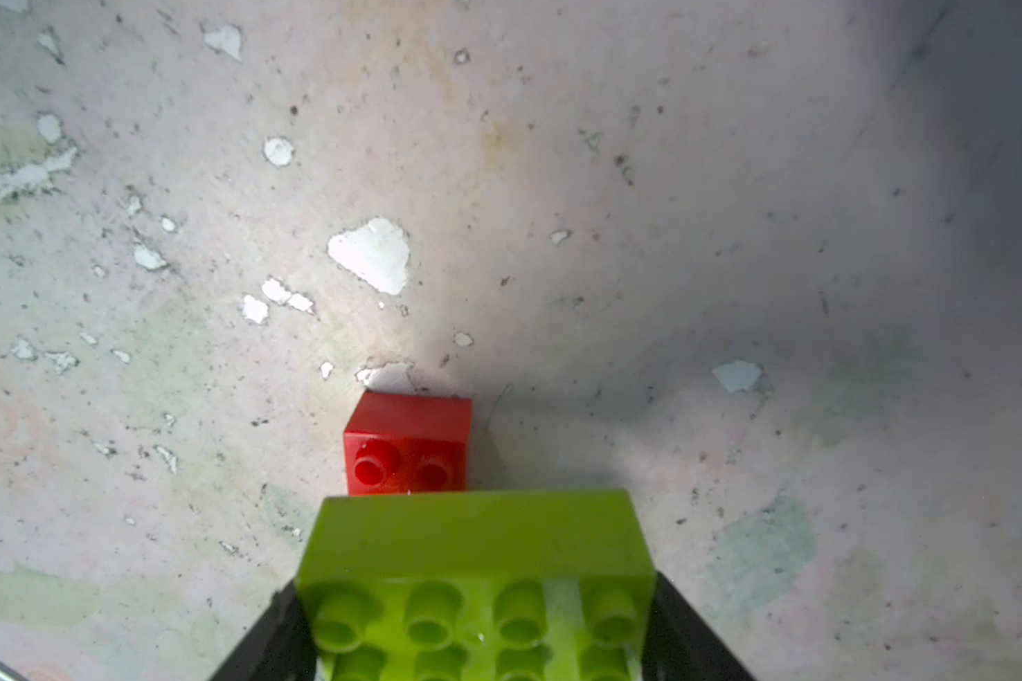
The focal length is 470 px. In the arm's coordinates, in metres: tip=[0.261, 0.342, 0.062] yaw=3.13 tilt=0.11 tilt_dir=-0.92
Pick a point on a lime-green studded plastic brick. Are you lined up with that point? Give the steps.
Lime-green studded plastic brick: at (482, 598)
Where the gripper would land: (466, 591)
Gap right in the image ≈ 0.003 m
Gap up in the image ≈ 0.010 m
Image right, in the arm's axes = (cos(yaw), sin(yaw)) = (cos(3.13), sin(3.13)) = (-1.000, 0.012)
Image up, in the arm's axes = (-sin(yaw), cos(yaw)) = (-0.012, -1.000)
Move = gap right × image right + gap up × image up = 0.003 × (-1.000, 0.012) + 0.010 × (-0.012, -1.000) = (-0.003, -0.010) m
Target = tip + move = (0.261, 0.342) + (-0.003, -0.010) = (0.258, 0.332) m
Distance to move = √((-0.003)² + (-0.010)²) = 0.010 m
Lined up (within 0.02 m)? 0.010 < 0.02, so yes
